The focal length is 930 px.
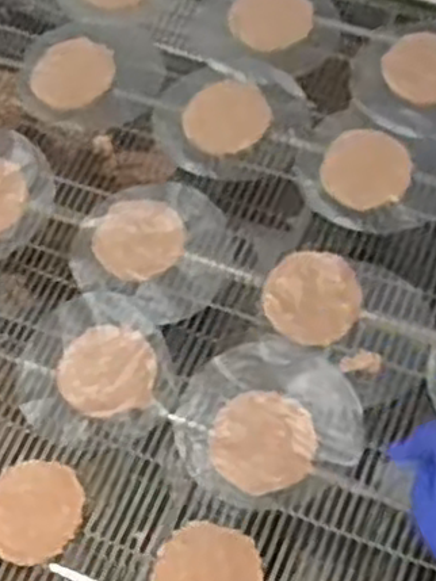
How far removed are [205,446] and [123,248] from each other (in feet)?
0.575

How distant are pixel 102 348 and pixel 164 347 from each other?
45mm

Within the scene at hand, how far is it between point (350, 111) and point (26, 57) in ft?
0.927

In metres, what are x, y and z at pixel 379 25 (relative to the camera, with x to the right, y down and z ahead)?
(0.136, -0.225, 0.858)

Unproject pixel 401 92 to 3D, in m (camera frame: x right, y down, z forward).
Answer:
(0.146, -0.157, 0.801)

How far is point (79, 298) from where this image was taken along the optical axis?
2.295 feet

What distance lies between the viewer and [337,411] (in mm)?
637

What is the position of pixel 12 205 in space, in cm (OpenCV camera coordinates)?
(-16.5, -6.8, 74.6)

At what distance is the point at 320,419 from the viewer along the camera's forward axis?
0.637 m

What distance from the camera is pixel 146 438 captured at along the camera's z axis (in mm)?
639

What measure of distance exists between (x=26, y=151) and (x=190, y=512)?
342 millimetres

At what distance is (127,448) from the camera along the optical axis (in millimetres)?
634

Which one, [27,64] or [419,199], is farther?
[27,64]

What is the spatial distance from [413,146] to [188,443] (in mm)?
305

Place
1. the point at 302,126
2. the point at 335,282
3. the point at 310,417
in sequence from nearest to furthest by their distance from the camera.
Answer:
1. the point at 310,417
2. the point at 335,282
3. the point at 302,126

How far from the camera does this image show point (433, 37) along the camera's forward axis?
2.744 ft

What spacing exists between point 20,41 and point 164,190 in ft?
0.692

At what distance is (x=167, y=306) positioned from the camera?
0.697 m

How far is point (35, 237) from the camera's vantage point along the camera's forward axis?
735 mm

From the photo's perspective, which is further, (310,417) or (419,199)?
(419,199)

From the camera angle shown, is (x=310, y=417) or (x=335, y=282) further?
(x=335, y=282)

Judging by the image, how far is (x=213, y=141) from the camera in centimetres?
77.2

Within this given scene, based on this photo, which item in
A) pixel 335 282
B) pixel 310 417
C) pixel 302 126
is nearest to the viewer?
pixel 310 417
